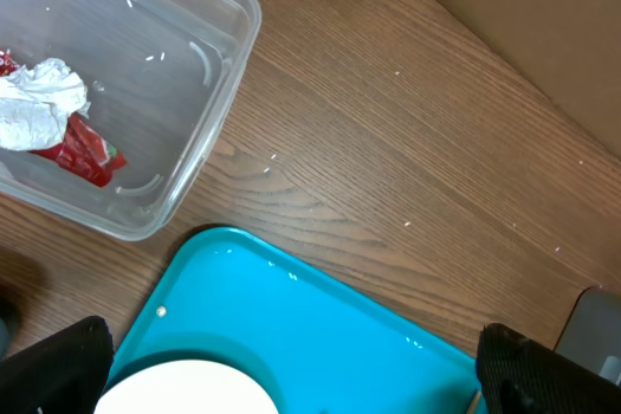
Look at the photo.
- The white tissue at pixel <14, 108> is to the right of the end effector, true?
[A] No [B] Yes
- A
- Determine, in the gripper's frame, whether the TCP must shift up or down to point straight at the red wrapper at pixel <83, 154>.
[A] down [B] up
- A
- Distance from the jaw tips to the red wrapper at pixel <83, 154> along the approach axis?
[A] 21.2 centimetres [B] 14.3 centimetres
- A
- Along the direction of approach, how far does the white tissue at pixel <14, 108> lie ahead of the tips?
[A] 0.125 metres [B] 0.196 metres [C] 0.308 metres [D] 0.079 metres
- B
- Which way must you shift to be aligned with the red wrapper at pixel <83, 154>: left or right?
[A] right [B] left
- B
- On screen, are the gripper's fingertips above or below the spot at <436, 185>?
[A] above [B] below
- B
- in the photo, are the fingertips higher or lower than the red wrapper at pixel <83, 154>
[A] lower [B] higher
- A
